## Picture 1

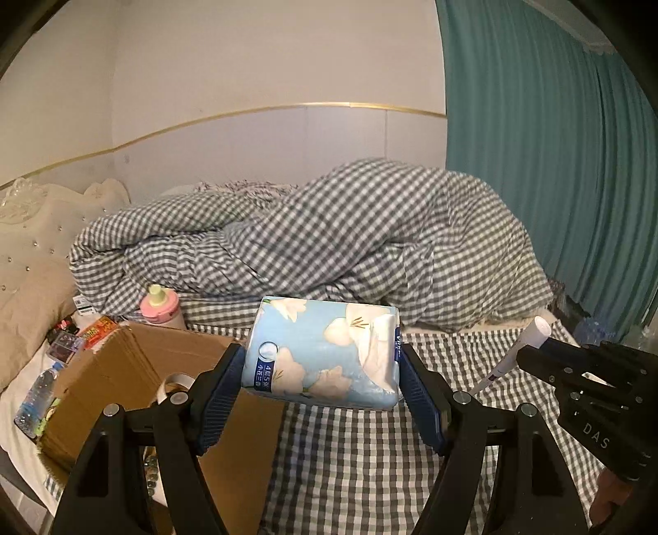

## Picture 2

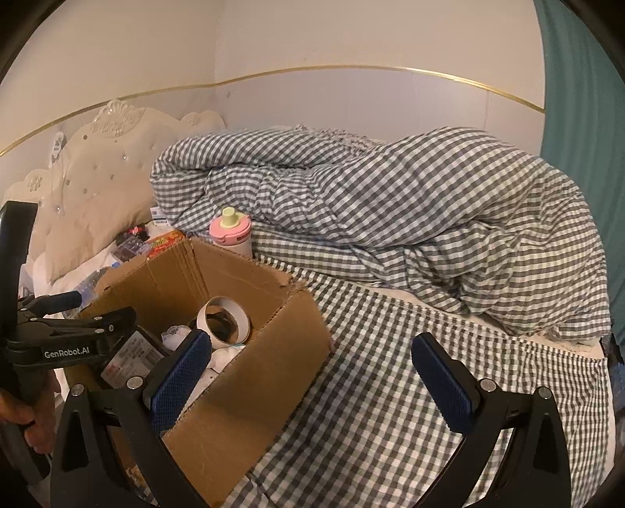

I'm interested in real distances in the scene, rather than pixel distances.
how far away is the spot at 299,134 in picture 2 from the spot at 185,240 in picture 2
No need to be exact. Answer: 41cm
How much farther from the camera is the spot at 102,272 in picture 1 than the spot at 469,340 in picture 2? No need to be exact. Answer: 11cm
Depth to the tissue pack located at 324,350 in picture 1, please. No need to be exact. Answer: 11cm
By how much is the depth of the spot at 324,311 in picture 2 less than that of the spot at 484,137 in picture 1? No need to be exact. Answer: 60cm
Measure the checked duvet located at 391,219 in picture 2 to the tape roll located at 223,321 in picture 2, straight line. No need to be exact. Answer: 34cm
